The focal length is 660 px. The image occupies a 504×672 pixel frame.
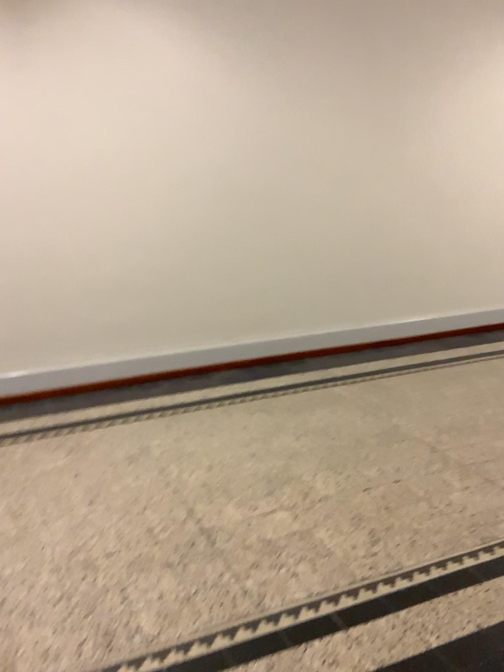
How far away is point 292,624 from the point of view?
224 cm

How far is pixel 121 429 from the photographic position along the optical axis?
13.3ft

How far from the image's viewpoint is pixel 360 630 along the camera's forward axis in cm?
221

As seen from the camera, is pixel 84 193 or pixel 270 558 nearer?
pixel 270 558

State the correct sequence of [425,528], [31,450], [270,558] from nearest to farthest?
[270,558] < [425,528] < [31,450]

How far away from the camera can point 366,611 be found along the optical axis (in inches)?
90.3

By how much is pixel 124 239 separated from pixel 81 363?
941 millimetres

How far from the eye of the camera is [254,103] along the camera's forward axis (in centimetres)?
488

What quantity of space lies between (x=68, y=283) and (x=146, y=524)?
223cm

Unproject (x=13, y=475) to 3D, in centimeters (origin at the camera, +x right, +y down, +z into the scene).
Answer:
(-124, 72, 345)

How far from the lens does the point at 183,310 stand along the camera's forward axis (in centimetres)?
499

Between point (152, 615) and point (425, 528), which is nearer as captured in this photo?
point (152, 615)

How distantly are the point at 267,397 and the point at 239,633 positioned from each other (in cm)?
241

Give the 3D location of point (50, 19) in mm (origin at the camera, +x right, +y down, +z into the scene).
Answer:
(-1282, -2012, 4202)

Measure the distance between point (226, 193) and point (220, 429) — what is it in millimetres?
1878

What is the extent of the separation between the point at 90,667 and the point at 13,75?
140 inches

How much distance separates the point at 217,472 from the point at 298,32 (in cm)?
336

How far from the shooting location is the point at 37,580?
2544 millimetres

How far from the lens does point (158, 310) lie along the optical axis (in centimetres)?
492

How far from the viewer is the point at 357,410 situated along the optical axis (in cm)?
424

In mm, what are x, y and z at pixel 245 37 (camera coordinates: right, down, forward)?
(-46, -2155, 4753)

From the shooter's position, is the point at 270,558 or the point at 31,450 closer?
the point at 270,558

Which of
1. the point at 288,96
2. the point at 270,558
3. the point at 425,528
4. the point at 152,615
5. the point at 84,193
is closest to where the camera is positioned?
the point at 152,615
